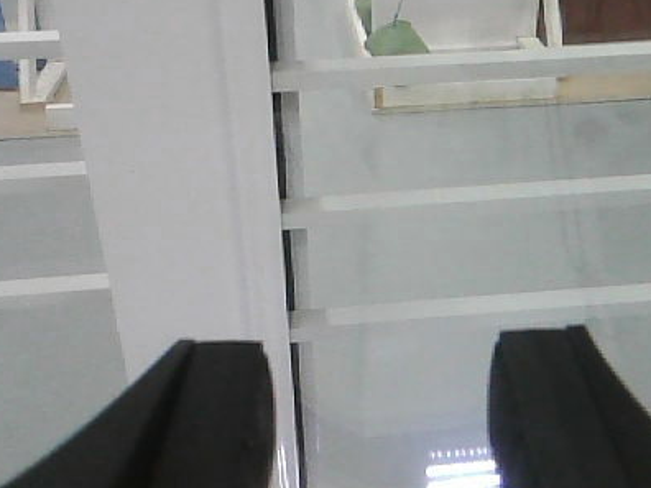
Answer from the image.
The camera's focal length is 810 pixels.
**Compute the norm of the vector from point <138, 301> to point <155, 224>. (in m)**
Around 0.04 meters

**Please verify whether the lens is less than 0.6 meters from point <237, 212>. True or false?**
True

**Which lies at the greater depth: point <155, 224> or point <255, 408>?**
Point <155, 224>

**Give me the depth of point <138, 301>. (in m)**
Around 0.37 meters

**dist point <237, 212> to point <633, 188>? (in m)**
Around 0.18 meters

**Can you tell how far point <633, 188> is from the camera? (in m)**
Around 0.37 meters

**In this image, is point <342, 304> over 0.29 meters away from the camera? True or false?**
True

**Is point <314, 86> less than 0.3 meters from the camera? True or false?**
False

